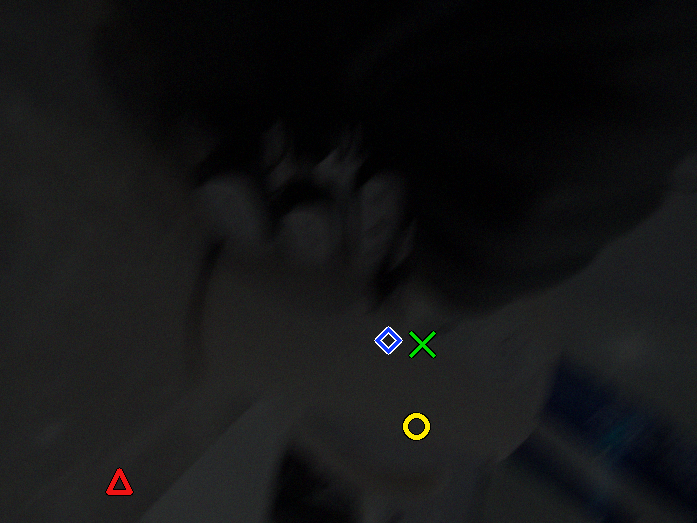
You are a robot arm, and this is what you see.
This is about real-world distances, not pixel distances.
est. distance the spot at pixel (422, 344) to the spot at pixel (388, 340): 1.3 centimeters
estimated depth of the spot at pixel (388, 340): 13.1 centimeters
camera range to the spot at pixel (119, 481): 12.0 centimeters
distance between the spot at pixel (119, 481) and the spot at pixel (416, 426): 11.2 centimeters
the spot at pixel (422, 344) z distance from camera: 12.9 centimeters
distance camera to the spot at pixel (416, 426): 13.3 centimeters
